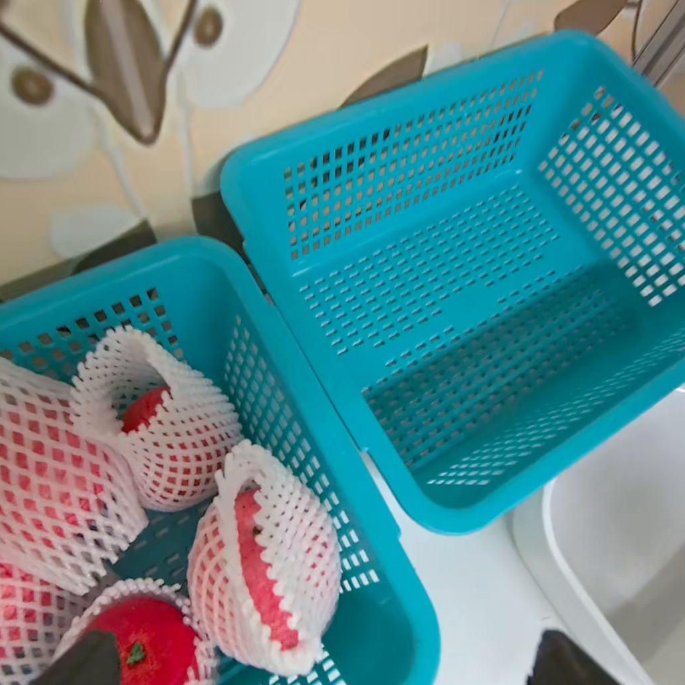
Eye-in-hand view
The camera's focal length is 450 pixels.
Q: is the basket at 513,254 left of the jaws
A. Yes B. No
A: B
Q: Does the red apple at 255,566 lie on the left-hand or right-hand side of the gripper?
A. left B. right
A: A
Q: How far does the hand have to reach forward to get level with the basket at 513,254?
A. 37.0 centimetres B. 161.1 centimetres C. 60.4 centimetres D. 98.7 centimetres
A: A
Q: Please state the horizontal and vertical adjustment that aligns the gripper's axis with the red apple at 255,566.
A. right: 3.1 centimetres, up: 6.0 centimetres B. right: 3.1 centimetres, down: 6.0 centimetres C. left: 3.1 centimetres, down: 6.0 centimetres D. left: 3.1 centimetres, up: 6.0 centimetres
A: C
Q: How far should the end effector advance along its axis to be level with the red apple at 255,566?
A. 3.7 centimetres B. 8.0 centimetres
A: B
